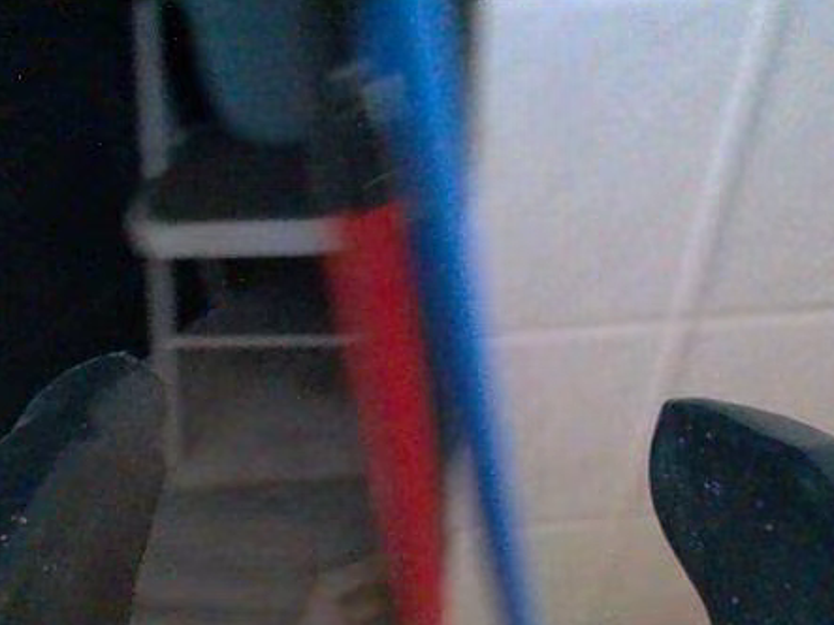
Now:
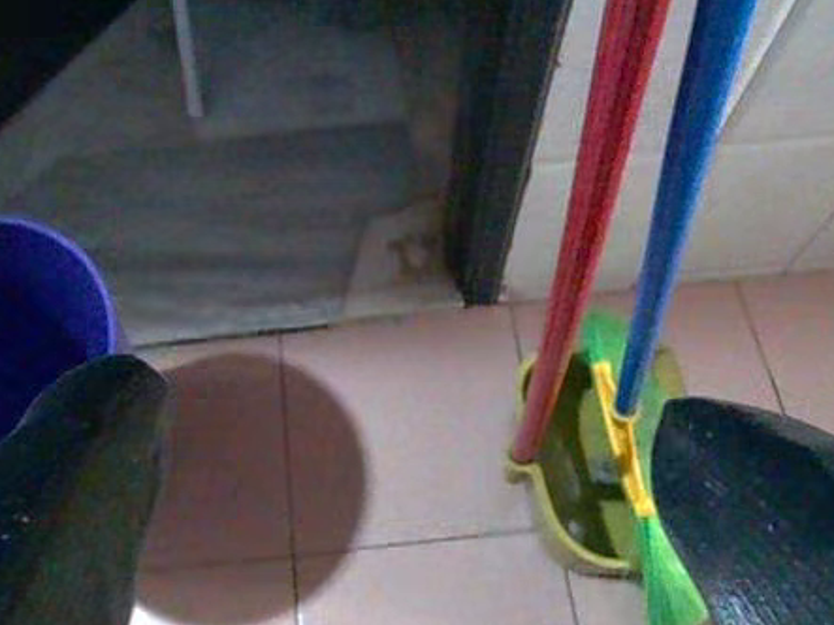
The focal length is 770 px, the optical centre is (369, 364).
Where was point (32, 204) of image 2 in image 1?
hidden
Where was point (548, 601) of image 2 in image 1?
out of view
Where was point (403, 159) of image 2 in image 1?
[358, 514]
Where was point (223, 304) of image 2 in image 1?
out of view
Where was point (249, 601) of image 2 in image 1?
out of view
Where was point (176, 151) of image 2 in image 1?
hidden
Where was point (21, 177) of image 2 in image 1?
out of view
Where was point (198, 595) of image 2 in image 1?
out of view
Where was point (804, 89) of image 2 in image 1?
hidden
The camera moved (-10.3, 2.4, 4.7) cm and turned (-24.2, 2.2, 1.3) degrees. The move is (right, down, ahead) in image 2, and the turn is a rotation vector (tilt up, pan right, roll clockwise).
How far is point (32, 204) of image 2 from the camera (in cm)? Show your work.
In image 1: hidden, so can't triangulate
Depth by eye ~ 99.3 cm
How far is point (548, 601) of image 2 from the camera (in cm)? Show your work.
In image 1: out of view, so can't triangulate
Depth by eye ~ 79.7 cm
